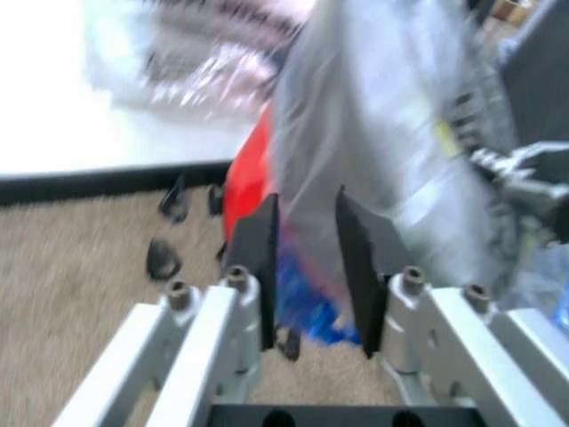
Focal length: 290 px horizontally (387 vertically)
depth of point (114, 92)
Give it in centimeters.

36.3 centimeters from the camera.

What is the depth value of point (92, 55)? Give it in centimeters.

33.6 centimeters, roughly.

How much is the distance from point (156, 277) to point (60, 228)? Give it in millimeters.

Close to 178 millimeters.

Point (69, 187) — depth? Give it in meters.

The camera is 0.490 meters from point (69, 187).

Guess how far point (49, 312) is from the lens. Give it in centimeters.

About 43.1 centimeters.

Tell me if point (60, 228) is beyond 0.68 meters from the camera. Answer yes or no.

No

